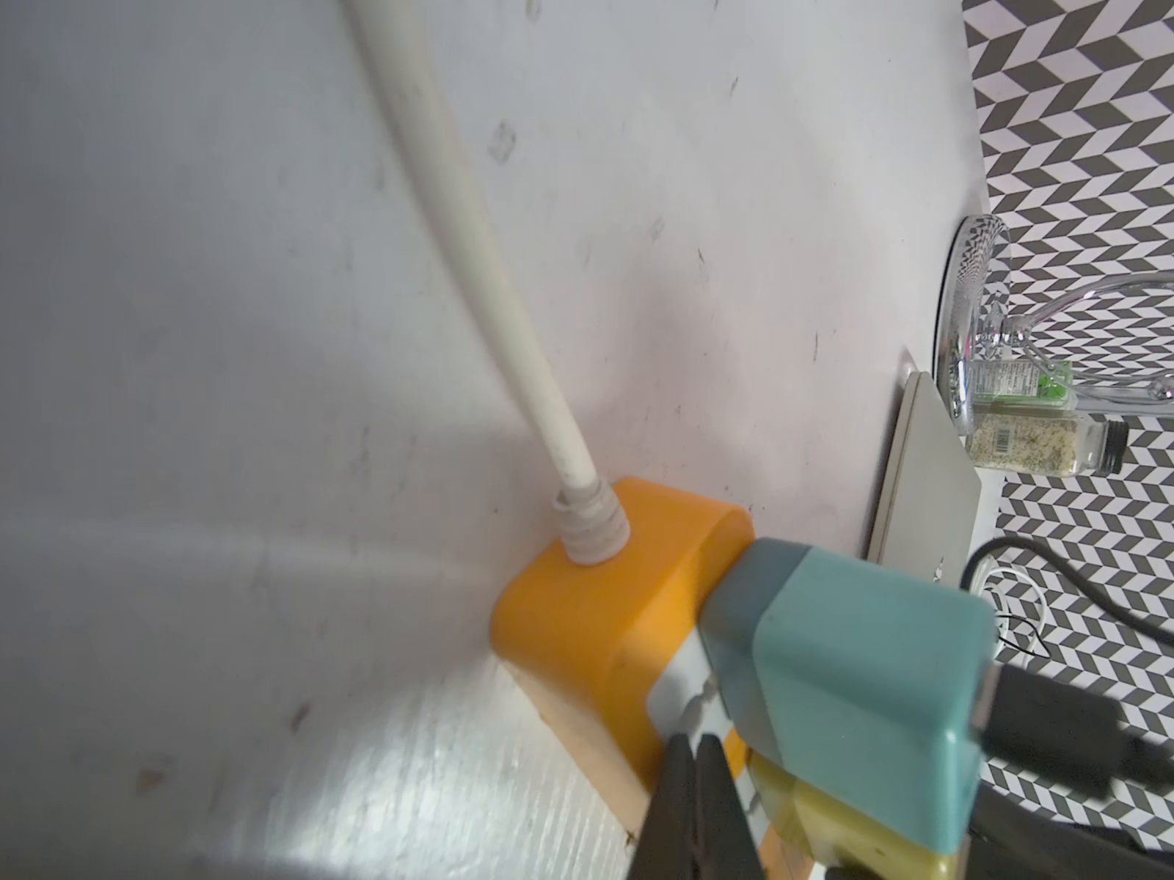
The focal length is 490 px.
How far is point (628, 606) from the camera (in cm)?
8.8
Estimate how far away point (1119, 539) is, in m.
0.763
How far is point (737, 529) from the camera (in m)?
0.105
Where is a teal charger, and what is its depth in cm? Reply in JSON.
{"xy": [851, 652], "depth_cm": 8.5}
